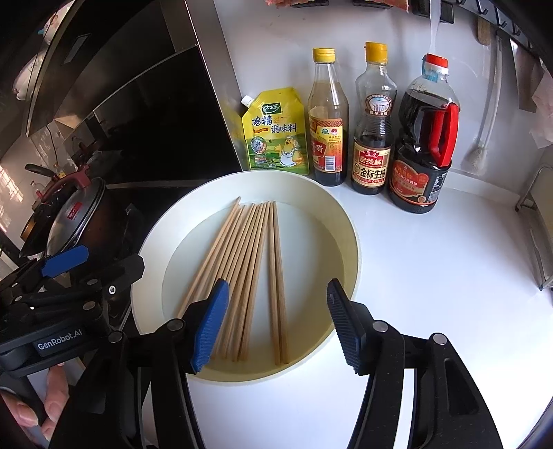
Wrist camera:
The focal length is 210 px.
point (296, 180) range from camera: 29.6 cm
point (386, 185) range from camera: 35.8 cm
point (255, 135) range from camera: 38.5 cm
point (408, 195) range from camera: 29.2 cm
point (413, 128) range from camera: 21.8 cm
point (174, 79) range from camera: 25.8 cm
